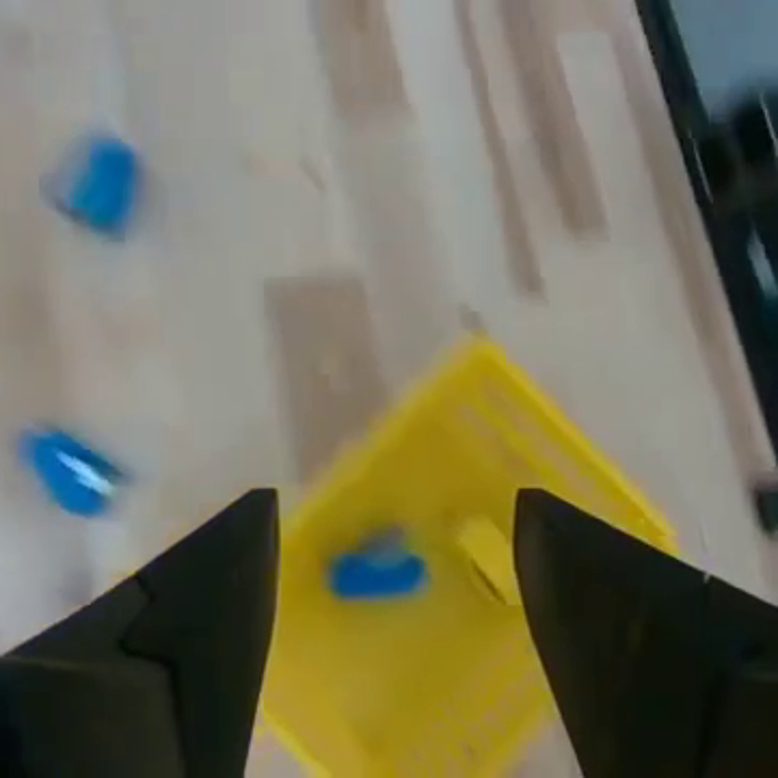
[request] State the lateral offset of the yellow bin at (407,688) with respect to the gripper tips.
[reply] I'd say 2 cm to the right.
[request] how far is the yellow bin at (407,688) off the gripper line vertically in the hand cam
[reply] 16 cm down.
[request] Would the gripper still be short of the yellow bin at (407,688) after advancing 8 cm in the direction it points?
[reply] yes
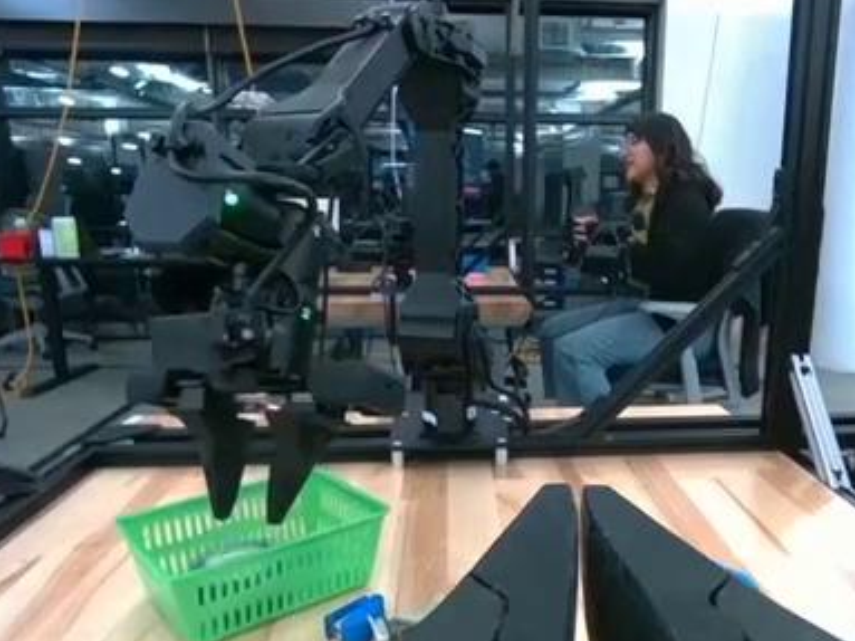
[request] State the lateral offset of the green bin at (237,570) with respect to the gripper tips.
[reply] I'd say 18 cm to the left.
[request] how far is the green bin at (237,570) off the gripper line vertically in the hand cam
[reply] 20 cm down.
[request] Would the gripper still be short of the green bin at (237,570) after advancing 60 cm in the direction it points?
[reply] no
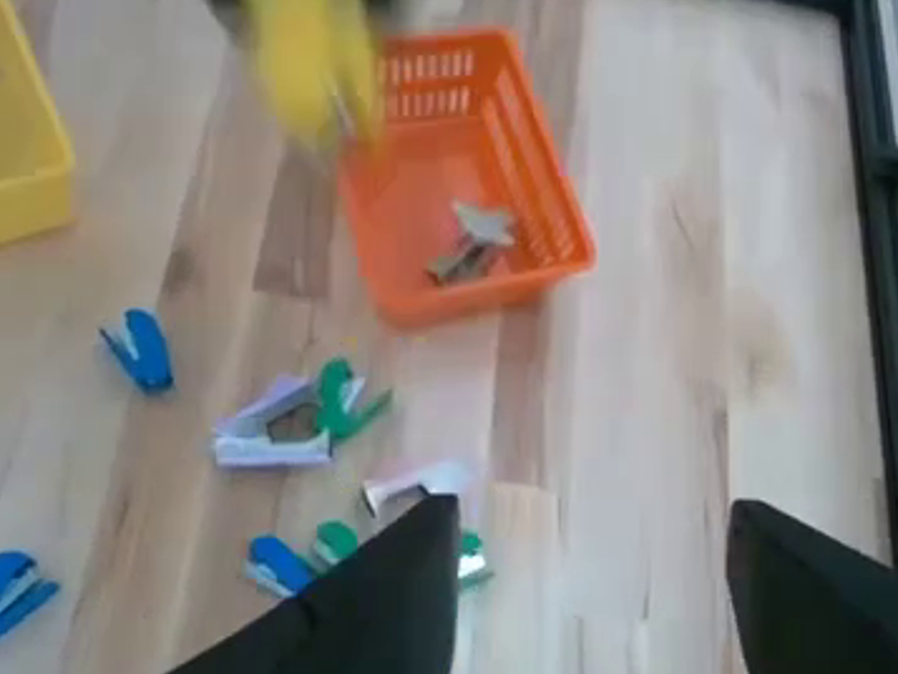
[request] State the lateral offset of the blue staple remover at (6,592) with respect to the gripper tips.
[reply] I'd say 22 cm to the left.
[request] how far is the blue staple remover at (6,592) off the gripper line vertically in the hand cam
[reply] 14 cm down.
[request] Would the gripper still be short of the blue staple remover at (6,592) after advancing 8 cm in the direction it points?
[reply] yes
